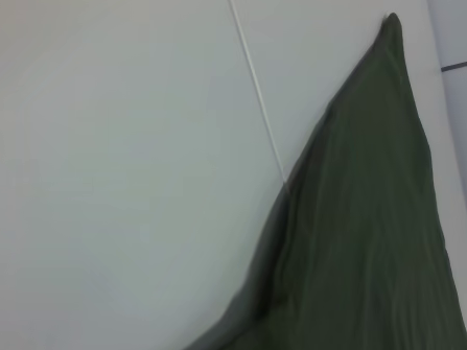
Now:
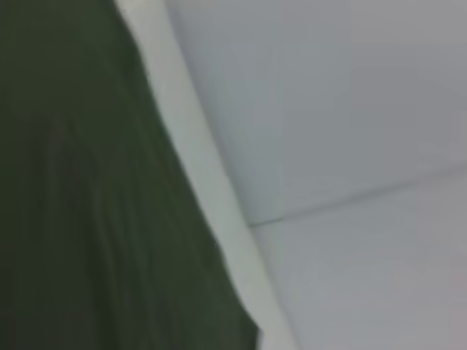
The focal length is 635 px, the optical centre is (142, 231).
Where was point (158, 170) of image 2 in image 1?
[432, 271]
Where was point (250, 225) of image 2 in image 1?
out of view
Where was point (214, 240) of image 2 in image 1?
[466, 340]
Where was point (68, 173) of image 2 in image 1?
[378, 281]
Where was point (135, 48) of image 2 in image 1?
[428, 153]
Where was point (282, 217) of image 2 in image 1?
out of view
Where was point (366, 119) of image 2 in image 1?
out of view
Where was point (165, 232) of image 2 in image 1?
[433, 333]
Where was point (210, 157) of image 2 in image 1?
out of view
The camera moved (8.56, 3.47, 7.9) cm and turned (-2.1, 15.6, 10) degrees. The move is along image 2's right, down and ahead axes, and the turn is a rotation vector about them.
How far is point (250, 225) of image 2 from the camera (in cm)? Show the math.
In image 1: out of view, so can't triangulate
Depth: about 92.1 cm
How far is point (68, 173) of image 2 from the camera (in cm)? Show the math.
In image 1: (378, 281)
Lens distortion: small
With the camera's turn undone = (378, 281) rotated by (2.1, -15.6, -10) degrees = (199, 231)
Parallax in x = 199 - 68 = 131 px
Pixels from centre = 199 - 142 = 57 px
Depth = (focal length * move right - pixels from centre * move ahead) / parallax = (635 * 8.56 - 57 * 7.9) / 131 = (5435.6 - 450.3) / 131 = 4985.3 / 131 = 38.1 cm
